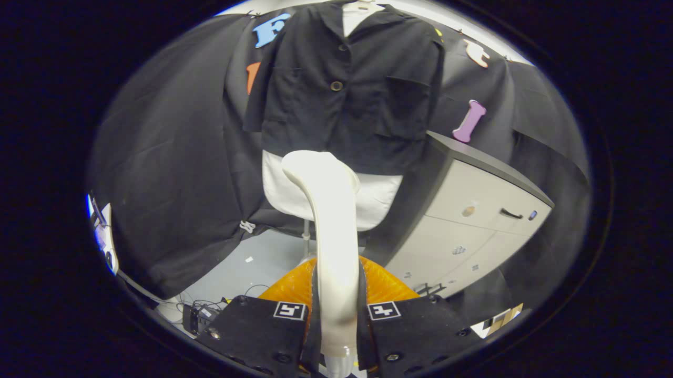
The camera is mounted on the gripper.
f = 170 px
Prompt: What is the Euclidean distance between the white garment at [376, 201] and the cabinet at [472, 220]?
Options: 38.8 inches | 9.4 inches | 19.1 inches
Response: 9.4 inches

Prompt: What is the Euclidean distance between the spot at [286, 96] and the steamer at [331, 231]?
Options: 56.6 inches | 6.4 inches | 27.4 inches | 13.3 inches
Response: 13.3 inches

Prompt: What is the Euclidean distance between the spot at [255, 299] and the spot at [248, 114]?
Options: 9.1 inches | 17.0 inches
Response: 17.0 inches

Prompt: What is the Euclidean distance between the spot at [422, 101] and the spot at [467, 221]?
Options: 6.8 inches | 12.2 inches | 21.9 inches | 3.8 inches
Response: 12.2 inches

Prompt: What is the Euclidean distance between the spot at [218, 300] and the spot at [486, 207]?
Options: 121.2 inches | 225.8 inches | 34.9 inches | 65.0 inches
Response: 65.0 inches

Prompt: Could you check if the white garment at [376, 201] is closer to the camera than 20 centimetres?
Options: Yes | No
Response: No

